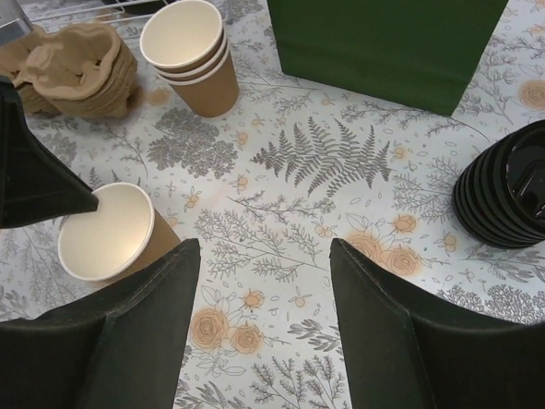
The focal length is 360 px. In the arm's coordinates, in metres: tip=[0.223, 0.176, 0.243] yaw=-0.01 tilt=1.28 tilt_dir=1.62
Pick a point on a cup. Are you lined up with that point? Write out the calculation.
Cup: at (179, 40)
Spot straight below the gripper: (312, 309)
Offset right in the image: about -0.122 m
Offset up in the image: about 0.275 m
Image right, in the arm's axes = (cos(yaw), sin(yaw)) = (cos(-0.01), sin(-0.01)) = (1.000, -0.010)
Image up, in the arm's axes = (-sin(yaw), cos(yaw)) = (0.010, 1.000)
Move = offset right * image right + offset up * image up = -0.122 * (1.000, -0.010) + 0.275 * (0.010, 1.000) = (-0.119, 0.276) m
Goal = tip + move = (0.223, 0.176) + (-0.119, 0.276) = (0.104, 0.452) m
Distance to move = sqrt((-0.119)^2 + 0.276^2) = 0.301 m
Lined up (within 0.02 m)? 0.301 >= 0.02, so no
